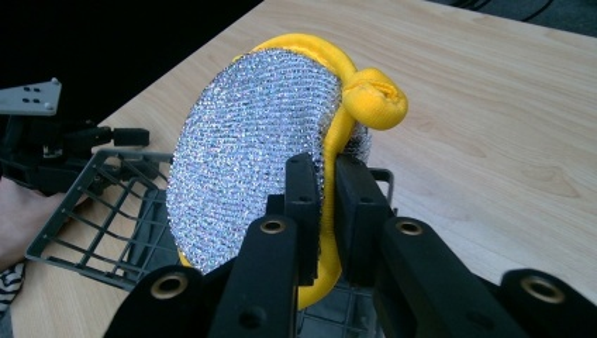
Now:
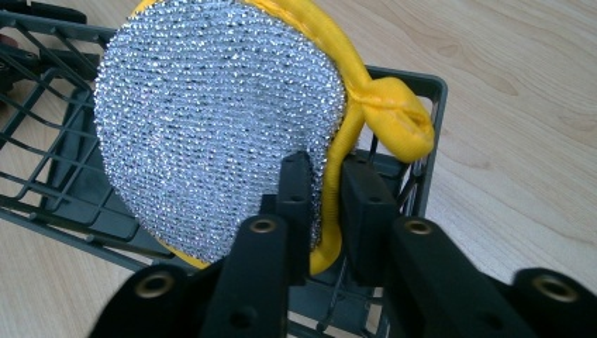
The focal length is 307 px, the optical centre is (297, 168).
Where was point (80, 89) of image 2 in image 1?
[150, 189]
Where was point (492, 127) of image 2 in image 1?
[467, 185]
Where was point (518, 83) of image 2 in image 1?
[485, 147]
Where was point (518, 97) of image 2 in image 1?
[487, 159]
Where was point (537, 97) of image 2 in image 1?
[502, 157]
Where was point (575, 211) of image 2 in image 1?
[545, 249]
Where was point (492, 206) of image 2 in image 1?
[475, 251]
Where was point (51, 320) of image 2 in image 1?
out of view
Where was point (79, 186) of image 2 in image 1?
[151, 262]
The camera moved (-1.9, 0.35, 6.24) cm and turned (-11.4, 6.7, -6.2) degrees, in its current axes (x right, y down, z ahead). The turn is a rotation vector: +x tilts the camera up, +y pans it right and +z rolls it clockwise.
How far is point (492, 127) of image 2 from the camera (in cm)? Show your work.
In image 1: (467, 185)
Lens distortion: small
Corrected for the turn = (467, 185) rotated by (11.4, -6.7, 6.2) degrees = (424, 140)
Parallax in x = 424 - 492 = -68 px
Pixels from centre = 424 - 297 = 127 px
Depth = (focal length · move right - pixels from centre · move ahead) / parallax = (307 · (-1.9) - 127 · 6.24) / (-68) = (-583.3 - 792.48) / (-68) = -1375.78 / (-68) = 20.2 cm
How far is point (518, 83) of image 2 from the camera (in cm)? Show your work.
In image 1: (485, 147)
Lens distortion: small
Corrected for the turn = (485, 147) rotated by (11.4, -6.7, 6.2) degrees = (447, 105)
Parallax in x = 447 - 518 = -71 px
Pixels from centre = 447 - 297 = 150 px
Depth = (focal length · move right - pixels from centre · move ahead) / parallax = (307 · (-1.9) - 150 · 6.24) / (-71) = (-583.3 - 936) / (-71) = -1519.3 / (-71) = 21.4 cm
